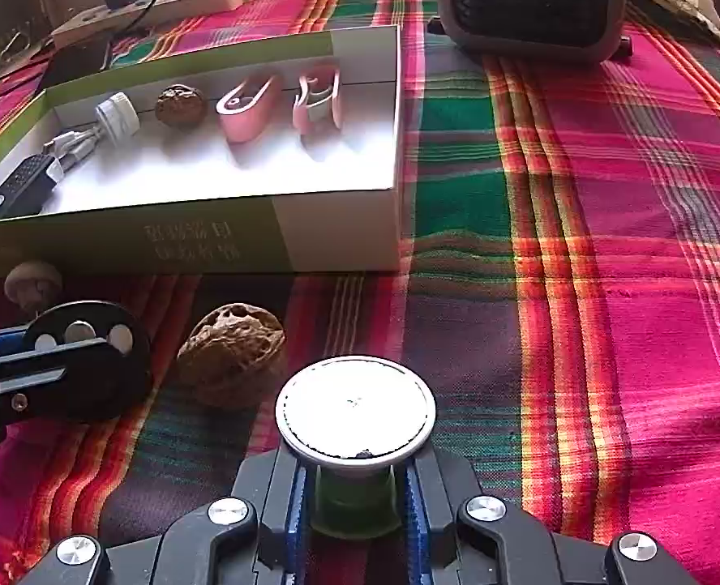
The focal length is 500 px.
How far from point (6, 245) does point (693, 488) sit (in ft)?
0.871

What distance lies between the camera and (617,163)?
19.9 cm

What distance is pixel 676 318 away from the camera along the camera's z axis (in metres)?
0.144

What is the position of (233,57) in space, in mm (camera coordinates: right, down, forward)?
(-72, -134, 256)

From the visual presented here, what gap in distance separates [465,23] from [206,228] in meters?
0.211

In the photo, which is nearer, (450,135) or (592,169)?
(592,169)

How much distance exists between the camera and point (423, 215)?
188mm

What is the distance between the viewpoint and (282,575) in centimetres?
6.9

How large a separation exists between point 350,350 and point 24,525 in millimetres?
123

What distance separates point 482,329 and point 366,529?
0.074 m

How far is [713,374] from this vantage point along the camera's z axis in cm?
12.8

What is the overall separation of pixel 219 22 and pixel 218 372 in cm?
39.4

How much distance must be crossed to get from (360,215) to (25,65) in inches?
23.79

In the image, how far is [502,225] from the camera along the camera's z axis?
0.592 ft

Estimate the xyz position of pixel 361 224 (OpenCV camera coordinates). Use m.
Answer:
(0.000, -0.021, 0.155)

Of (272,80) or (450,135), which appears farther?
(272,80)

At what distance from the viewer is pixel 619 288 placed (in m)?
0.155

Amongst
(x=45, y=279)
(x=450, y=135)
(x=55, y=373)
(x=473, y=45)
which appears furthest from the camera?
(x=473, y=45)

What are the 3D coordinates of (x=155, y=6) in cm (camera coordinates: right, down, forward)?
(-21.2, -29.8, 42.7)

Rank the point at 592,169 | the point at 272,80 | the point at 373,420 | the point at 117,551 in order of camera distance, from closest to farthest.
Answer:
the point at 117,551
the point at 373,420
the point at 592,169
the point at 272,80

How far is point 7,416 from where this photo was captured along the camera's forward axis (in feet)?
0.332

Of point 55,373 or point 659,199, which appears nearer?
point 55,373

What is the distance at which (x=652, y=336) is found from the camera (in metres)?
0.141
